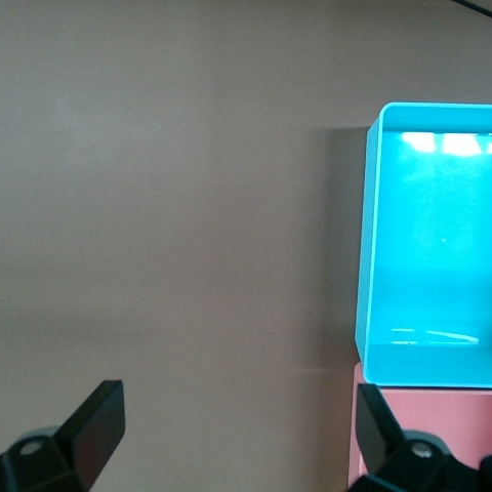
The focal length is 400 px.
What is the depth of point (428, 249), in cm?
53.9
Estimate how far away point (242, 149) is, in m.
0.523
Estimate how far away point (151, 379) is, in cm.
57.1
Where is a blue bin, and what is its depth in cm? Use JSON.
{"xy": [478, 194], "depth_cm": 52.7}
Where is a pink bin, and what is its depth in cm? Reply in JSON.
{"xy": [480, 424], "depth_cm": 57.4}
